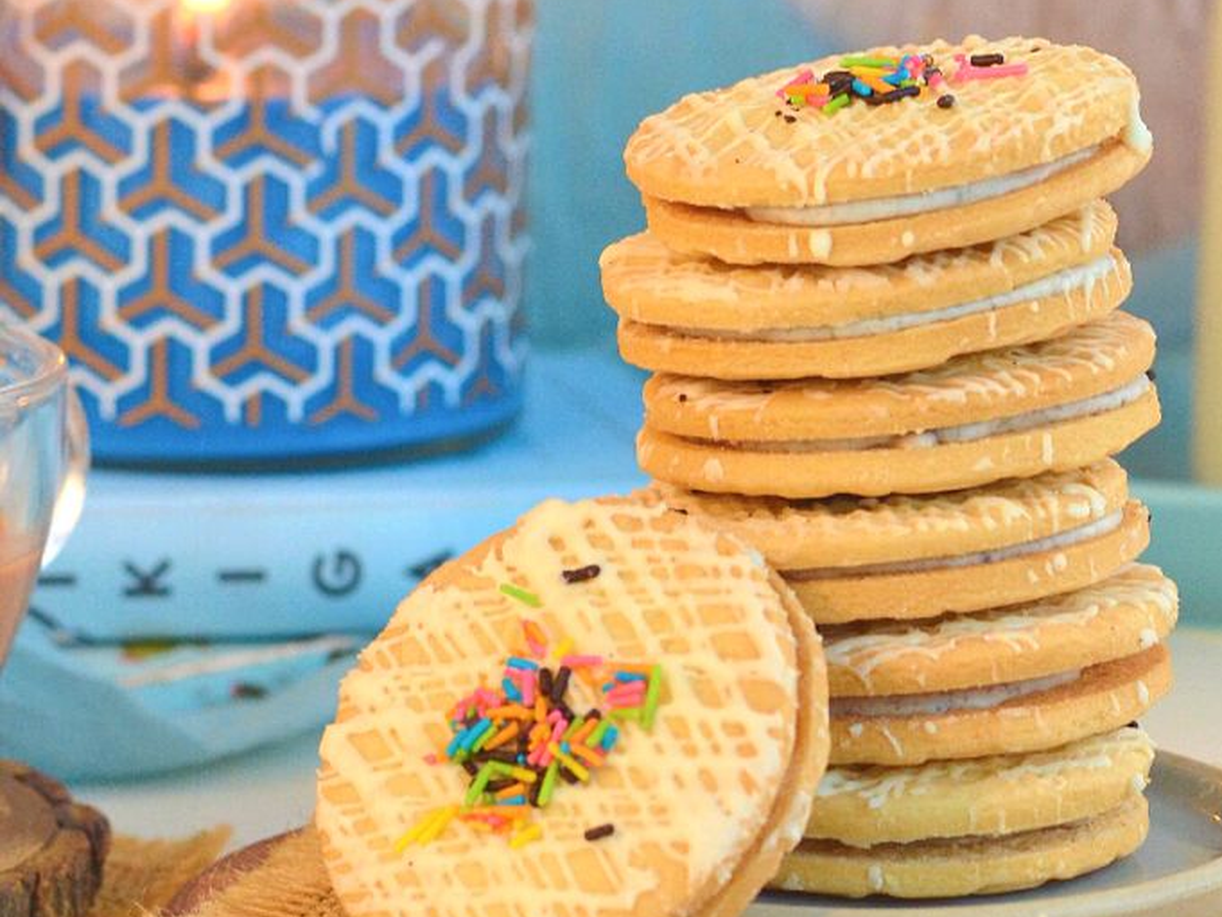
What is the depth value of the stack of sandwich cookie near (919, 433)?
0.545 m
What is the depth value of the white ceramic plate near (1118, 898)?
0.544 m
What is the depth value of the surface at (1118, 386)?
0.557 m
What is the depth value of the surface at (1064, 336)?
0.558 m
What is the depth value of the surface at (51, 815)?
0.612 m
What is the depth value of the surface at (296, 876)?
0.585 m
